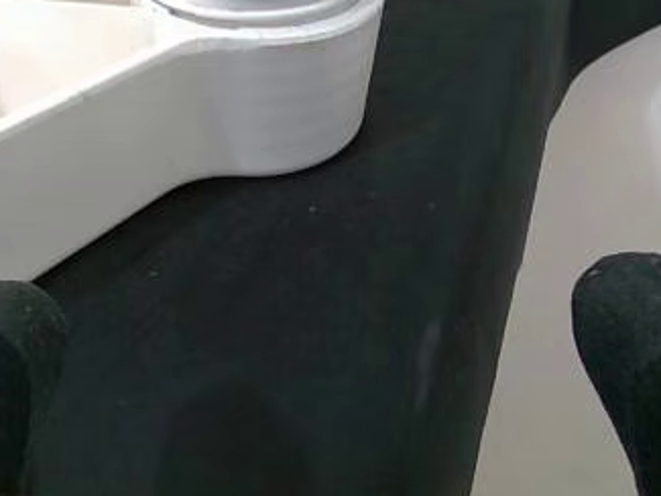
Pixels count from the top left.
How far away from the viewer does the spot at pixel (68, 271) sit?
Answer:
17.8 centimeters, roughly.
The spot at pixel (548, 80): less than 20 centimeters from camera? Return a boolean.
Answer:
false
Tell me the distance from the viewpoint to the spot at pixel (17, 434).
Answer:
I'd estimate 8.1 centimeters.
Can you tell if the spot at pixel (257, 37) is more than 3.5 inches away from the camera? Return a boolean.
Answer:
true
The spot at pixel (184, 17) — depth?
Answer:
I'd say 17.4 centimeters.
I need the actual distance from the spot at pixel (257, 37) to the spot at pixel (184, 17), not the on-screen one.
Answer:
It's about 1.6 centimeters.
